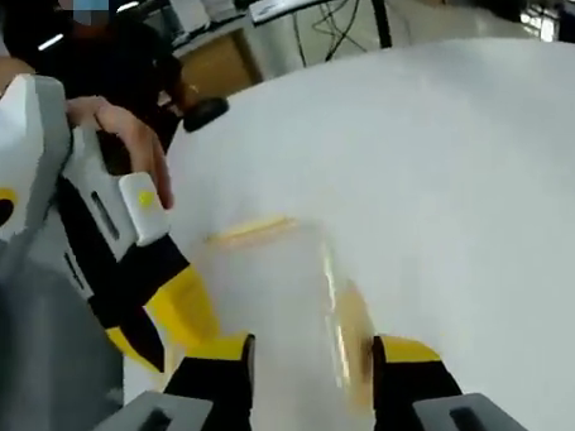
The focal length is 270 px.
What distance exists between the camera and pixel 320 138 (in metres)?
0.323

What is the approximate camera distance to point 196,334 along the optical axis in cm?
10.8

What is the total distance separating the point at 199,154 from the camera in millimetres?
405

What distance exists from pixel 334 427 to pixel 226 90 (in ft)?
6.676

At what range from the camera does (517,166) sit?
201mm

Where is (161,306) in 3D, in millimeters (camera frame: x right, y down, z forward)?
(-55, 39, 102)

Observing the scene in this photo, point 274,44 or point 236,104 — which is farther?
point 274,44

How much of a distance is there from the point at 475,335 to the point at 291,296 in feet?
0.489

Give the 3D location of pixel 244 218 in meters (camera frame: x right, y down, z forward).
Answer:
(-0.046, 0.003, 0.285)

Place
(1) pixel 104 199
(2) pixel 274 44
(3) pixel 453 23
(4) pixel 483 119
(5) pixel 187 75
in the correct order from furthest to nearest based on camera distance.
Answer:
(3) pixel 453 23, (2) pixel 274 44, (5) pixel 187 75, (4) pixel 483 119, (1) pixel 104 199

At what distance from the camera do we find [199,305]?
11.7 cm

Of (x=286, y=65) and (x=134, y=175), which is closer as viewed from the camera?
(x=134, y=175)

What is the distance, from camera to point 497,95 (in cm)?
27.1

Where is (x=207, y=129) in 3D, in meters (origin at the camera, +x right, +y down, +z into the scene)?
(-0.145, -0.154, 0.451)

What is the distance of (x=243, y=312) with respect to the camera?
219mm

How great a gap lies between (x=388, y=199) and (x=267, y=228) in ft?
0.395

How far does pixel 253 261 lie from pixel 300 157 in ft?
0.450

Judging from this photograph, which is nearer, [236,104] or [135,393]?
[135,393]

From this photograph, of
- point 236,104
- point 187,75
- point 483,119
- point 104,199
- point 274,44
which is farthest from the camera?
point 274,44

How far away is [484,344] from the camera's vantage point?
5.28 inches

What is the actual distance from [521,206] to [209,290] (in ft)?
1.015

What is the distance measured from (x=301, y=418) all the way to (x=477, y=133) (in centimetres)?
33.6

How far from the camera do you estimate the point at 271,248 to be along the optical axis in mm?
249
